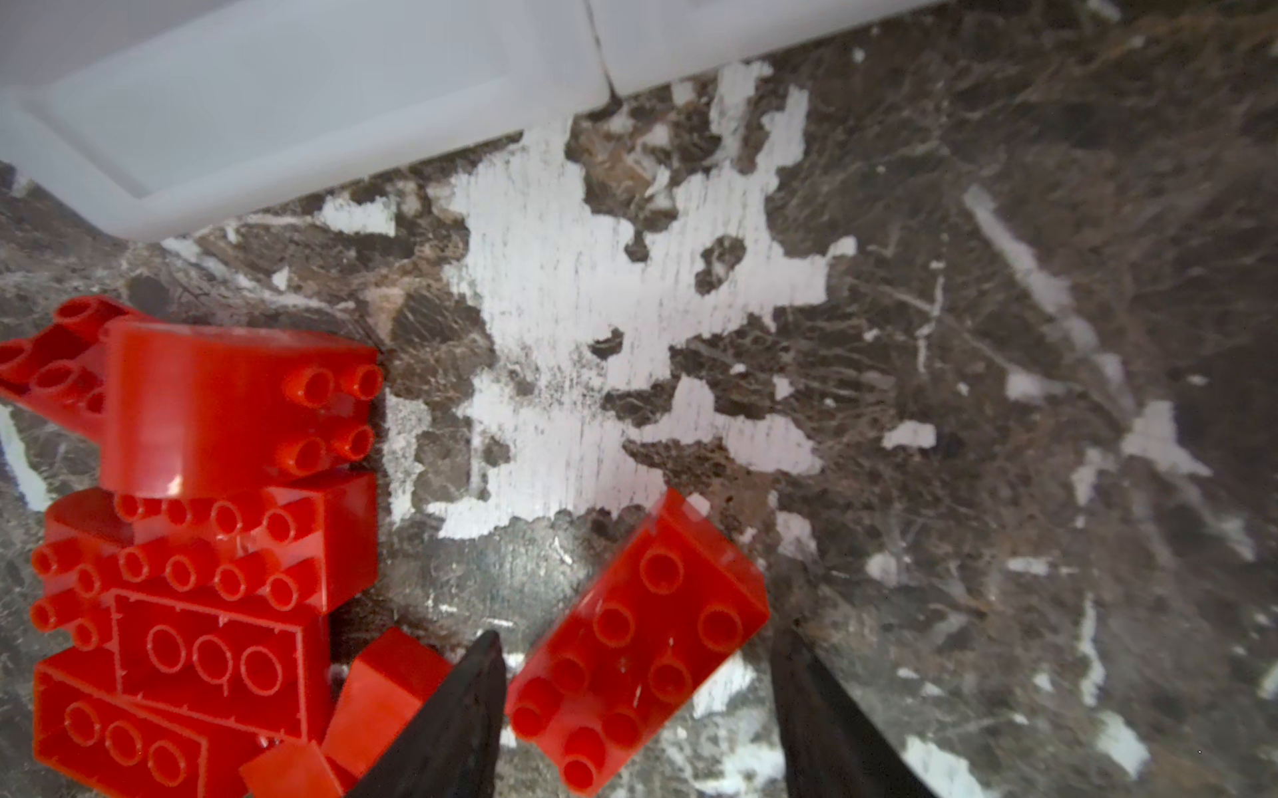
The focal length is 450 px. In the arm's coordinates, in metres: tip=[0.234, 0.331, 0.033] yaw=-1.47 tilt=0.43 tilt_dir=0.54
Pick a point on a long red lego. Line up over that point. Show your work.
Long red lego: pixel (671, 608)
Going straight down, the gripper lands at: (640, 640)
Offset right in the image: about 0.007 m
Offset up in the image: about 0.007 m
Image right, in the arm's axes = (cos(yaw), sin(yaw)) = (cos(-1.47), sin(-1.47)) = (0.101, -0.995)
Image up, in the arm's axes = (-sin(yaw), cos(yaw)) = (0.995, 0.101)
Move = offset right * image right + offset up * image up = 0.007 * (0.101, -0.995) + 0.007 * (0.995, 0.101) = (0.008, -0.006) m
Goal = tip + move = (0.234, 0.331) + (0.008, -0.006) = (0.242, 0.325) m
Distance to move = sqrt(0.008^2 + (-0.006)^2) = 0.010 m
Lined up to begin with (within 0.02 m)? 0.010 < 0.02, so yes
